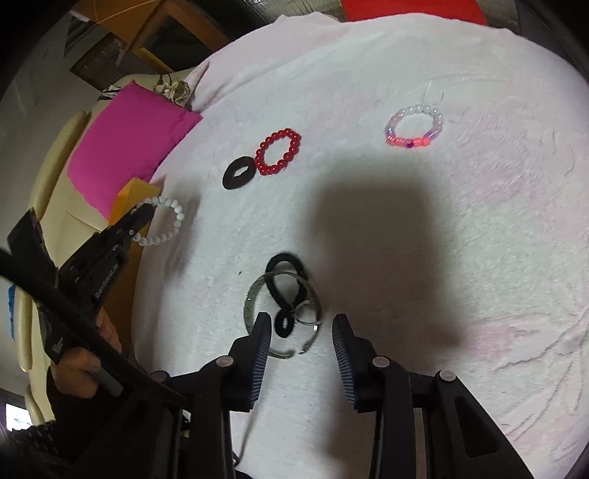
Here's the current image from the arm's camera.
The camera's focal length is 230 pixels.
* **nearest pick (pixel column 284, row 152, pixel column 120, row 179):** pixel column 284, row 152
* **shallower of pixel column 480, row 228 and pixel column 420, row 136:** pixel column 480, row 228
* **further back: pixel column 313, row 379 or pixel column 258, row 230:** pixel column 258, row 230
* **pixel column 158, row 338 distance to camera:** 24 cm
